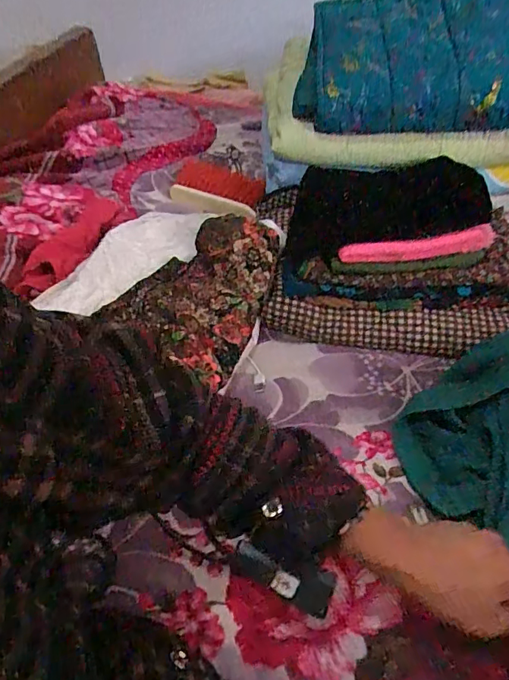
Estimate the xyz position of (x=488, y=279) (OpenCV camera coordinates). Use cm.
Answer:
(29.5, -7.6, 60.3)

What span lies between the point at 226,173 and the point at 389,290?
0.550 meters

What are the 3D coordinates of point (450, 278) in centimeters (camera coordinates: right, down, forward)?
(24.7, -7.8, 60.3)

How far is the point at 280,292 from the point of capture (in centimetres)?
63.2

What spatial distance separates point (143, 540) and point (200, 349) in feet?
0.697

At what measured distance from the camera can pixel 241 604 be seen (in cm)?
42.6

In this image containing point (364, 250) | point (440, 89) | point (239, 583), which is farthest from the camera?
point (440, 89)

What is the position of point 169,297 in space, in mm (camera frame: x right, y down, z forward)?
(-110, -55, 619)

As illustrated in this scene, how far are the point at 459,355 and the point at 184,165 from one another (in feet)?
2.262

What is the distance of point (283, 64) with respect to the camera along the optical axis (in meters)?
0.909

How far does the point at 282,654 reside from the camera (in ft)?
1.318

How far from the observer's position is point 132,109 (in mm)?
1134

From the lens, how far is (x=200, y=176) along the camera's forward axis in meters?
1.003

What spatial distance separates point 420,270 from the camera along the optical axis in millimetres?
601

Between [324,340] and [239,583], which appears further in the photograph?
[324,340]

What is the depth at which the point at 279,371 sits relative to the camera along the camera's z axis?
0.634 meters

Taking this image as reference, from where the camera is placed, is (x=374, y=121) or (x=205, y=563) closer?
(x=205, y=563)

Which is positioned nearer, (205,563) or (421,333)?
(205,563)

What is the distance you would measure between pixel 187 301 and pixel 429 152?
0.450m

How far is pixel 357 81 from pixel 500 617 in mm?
700

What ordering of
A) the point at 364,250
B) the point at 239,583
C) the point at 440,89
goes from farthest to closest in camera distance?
1. the point at 440,89
2. the point at 364,250
3. the point at 239,583

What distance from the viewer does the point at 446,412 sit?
528 millimetres

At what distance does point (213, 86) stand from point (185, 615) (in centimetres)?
121.6
